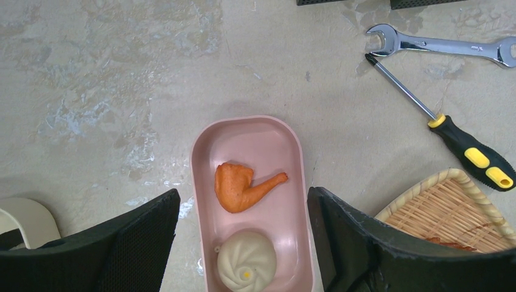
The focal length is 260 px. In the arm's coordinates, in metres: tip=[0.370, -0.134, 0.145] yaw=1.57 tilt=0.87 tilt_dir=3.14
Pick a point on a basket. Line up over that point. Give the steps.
Basket: pixel (445, 210)
Where the gripper would land: (251, 175)
Gap right in the image: about 0.196 m
Gap up in the image: about -0.034 m
Image right, in the arm's axes = (cos(yaw), sin(yaw)) = (cos(1.57), sin(1.57)) = (0.001, 1.000)
Image up, in the arm's axes = (-sin(yaw), cos(yaw)) = (-1.000, 0.001)
Move = gap right * image right + gap up * image up = 0.196 * (0.001, 1.000) + (-0.034) * (-1.000, 0.001) = (0.034, 0.196) m
New position = tip + move = (0.370, -0.134) + (0.034, 0.196) = (0.404, 0.062) m
Length of the move = sqrt(0.034^2 + 0.196^2) = 0.199 m
Lined up before moving (within 0.02 m)? 0.199 >= 0.02, so no
